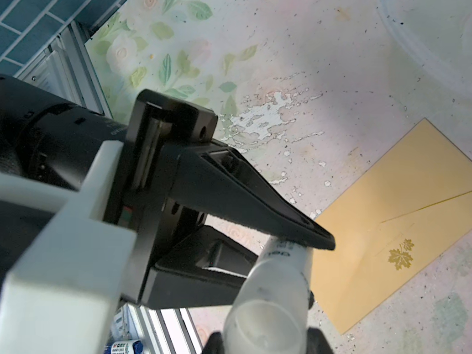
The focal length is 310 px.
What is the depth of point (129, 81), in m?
0.518
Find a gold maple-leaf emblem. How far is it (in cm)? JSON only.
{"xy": [400, 259], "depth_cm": 33.7}
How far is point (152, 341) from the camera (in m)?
0.433
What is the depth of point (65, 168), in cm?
14.4
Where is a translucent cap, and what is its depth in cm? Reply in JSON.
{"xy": [263, 338], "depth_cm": 8.7}
